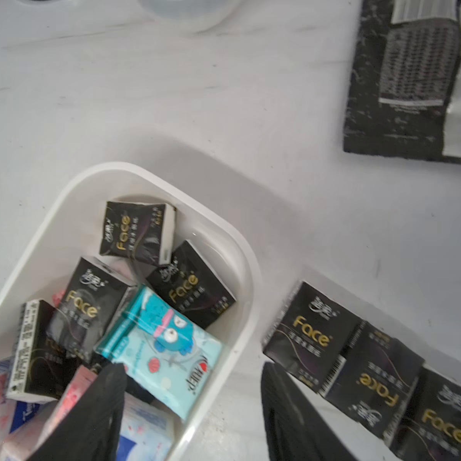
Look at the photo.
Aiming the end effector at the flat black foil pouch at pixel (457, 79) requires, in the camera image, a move up.
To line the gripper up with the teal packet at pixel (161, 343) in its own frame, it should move 2 cm to the left and 5 cm down.
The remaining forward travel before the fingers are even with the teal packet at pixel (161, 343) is 6 cm.
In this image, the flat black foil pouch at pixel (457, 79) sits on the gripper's right.
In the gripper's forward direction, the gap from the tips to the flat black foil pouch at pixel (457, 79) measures 17 cm.
